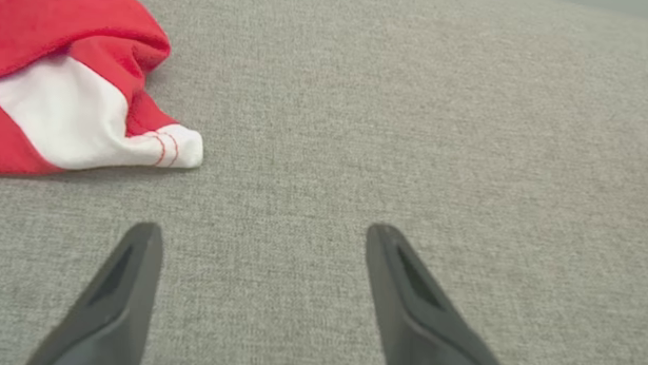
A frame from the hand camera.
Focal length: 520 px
Operator: Where along the depth axis is the surface at 407,213, counting from the camera?
Robot: 20.1 centimetres.
Operator: I need to know which is nearer the camera, the surface at 417,126 or the surface at 50,236.
Robot: The surface at 50,236.
Operator: The surface at 134,114 is how far from the camera?
Robot: 19.5 centimetres.
Operator: What is the direct line distance between the surface at 134,114 and the surface at 426,218?
Robot: 11.9 centimetres.
Operator: What's the distance to the surface at 426,218 from the camera position?
Robot: 20.1 centimetres.
Operator: Estimate, in the real 3D scene, the distance from the surface at 589,289 to the surface at 417,126.
Robot: 9.4 centimetres.
Operator: Could you work out the distance between the surface at 349,161 and the surface at 50,236?
Robot: 11.6 centimetres.
